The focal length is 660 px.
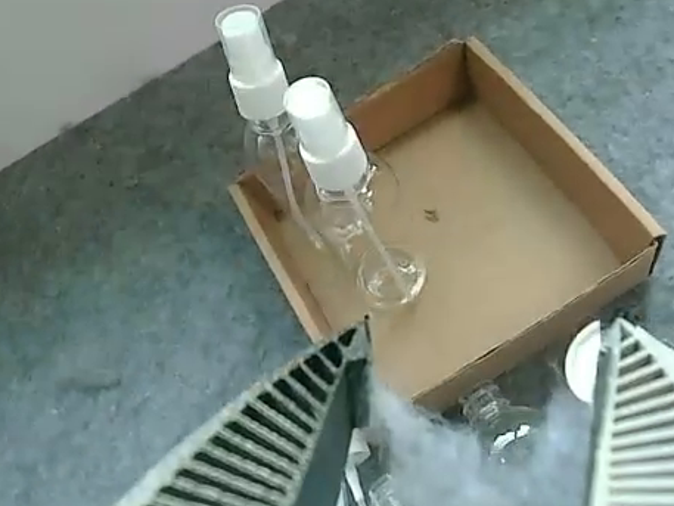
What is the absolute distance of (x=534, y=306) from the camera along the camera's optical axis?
317mm

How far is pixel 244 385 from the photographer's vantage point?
345 millimetres

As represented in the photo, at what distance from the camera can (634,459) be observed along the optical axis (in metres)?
0.089

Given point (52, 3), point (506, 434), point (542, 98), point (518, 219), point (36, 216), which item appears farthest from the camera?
point (36, 216)

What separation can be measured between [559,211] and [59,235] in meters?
0.300

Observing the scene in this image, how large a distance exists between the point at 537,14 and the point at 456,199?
5.43 inches

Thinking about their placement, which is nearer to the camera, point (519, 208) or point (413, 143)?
point (519, 208)

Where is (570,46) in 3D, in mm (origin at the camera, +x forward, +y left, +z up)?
(380, -137, 121)

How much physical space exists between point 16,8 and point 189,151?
0.123 meters

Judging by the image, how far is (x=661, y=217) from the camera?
319mm

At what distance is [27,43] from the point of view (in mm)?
416

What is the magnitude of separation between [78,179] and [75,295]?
85 mm

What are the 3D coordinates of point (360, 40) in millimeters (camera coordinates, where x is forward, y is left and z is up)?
(430, -15, 138)

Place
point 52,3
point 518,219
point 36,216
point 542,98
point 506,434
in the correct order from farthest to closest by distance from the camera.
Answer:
point 36,216 > point 52,3 > point 542,98 > point 518,219 > point 506,434

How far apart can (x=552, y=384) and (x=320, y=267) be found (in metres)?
0.134

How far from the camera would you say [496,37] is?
1.310ft

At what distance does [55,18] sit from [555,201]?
312 mm

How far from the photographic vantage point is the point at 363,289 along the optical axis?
1.140 feet

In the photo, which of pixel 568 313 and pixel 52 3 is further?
pixel 52 3

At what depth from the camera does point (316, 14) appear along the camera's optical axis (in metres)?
0.452

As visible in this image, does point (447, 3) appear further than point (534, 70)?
Yes

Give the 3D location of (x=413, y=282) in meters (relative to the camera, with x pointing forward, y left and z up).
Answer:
(0.341, -0.040, -0.015)

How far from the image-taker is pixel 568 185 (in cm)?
32.9
